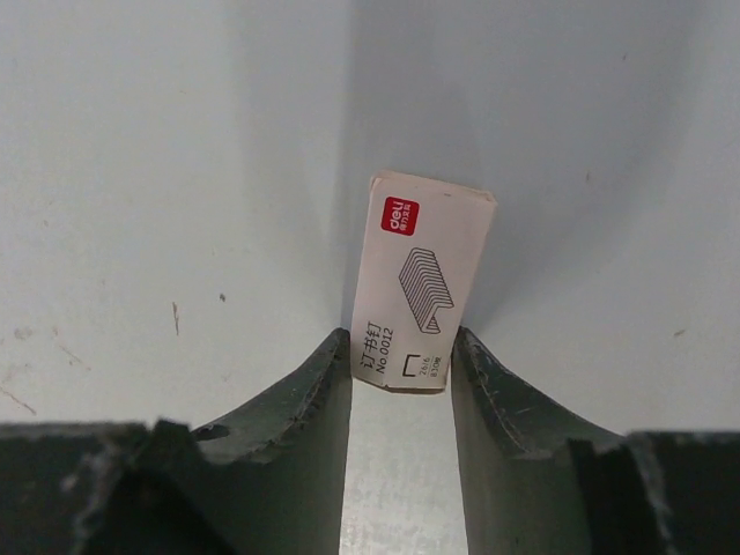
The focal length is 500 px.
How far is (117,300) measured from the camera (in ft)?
0.511

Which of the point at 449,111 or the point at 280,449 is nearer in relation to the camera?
the point at 280,449

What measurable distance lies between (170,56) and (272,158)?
3.6 cm

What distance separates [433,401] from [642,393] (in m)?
0.065

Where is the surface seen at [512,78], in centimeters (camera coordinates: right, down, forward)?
(3.6, -5.1, 12.4)

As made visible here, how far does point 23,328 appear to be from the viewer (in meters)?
0.162

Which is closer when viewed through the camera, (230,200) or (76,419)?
(230,200)

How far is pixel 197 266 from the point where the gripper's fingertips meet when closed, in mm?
63

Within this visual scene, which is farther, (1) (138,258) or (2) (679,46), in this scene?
(1) (138,258)

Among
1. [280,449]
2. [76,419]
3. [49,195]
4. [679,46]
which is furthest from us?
[76,419]

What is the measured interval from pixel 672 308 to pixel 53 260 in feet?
0.601

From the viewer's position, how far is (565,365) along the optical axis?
5.84 inches

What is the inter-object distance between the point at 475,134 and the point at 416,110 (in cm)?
1.7

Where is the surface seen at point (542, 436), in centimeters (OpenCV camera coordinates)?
(2.5, 2.2, 6.9)

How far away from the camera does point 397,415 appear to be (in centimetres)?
16.0

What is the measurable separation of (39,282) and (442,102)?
13.1 cm

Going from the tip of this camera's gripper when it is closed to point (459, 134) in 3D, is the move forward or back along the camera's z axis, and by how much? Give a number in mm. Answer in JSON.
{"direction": "back", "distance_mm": 19}

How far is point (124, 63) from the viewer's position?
133 mm

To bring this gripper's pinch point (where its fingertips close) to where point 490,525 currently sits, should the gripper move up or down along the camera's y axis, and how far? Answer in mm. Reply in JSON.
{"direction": "down", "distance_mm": 23}

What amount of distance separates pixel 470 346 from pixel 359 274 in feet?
0.115

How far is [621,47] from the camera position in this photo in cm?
11.9

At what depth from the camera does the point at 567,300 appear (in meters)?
0.142

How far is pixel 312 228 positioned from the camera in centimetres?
14.2

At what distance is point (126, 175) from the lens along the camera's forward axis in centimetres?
14.2

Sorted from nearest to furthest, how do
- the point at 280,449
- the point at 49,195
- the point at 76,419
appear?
the point at 280,449
the point at 49,195
the point at 76,419

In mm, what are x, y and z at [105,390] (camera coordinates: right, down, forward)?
(-86, 37, 167)

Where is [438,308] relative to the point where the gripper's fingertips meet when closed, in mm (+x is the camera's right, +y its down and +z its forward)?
(10, -10, -13)
